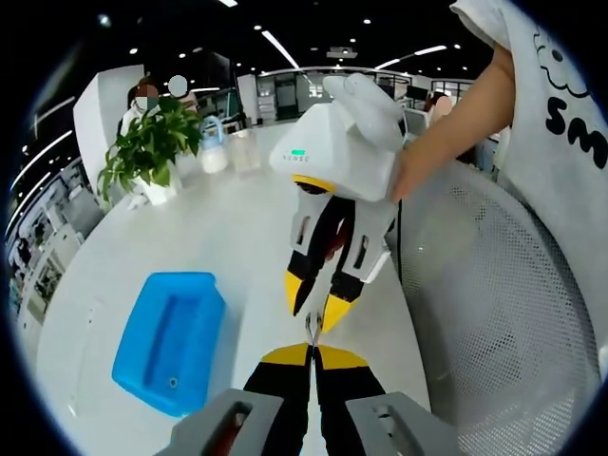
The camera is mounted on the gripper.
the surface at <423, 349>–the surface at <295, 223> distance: 210 mm
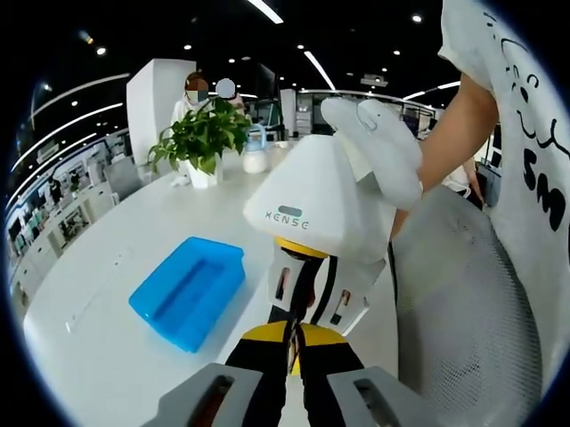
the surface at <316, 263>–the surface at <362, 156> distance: 88 mm
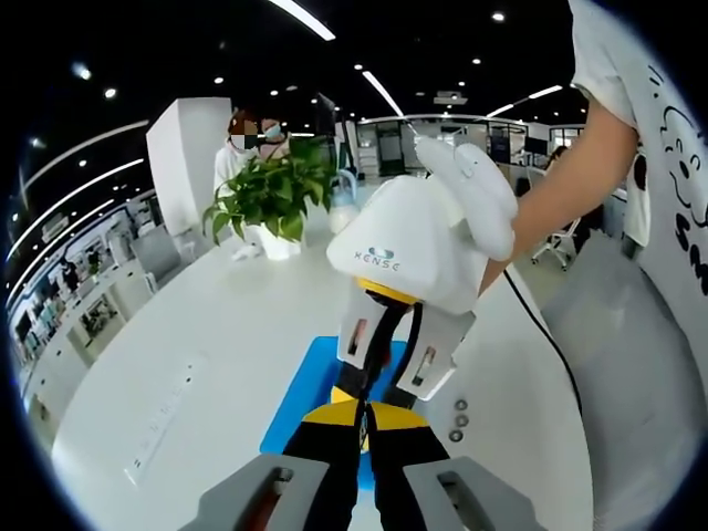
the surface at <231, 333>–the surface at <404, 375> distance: 389 mm
